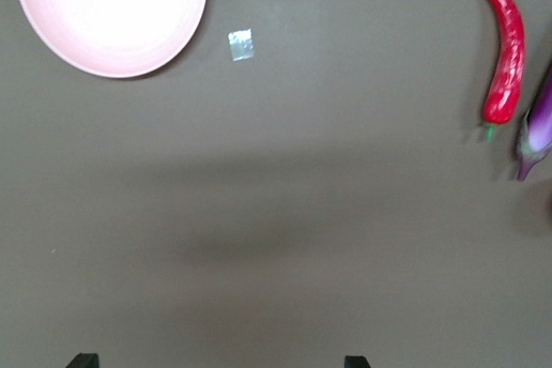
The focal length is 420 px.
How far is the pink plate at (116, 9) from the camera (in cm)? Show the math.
Real span ≈ 18.6 cm
Edges: (25, 11), (202, 11)
Apparent span = 202 - 25 = 177 px
Depth = focal length · real span / apparent span = 420 · 18.6 / 177 = 44.1 cm
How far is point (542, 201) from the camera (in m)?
0.512
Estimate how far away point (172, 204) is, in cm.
51.5
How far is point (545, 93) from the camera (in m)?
0.458
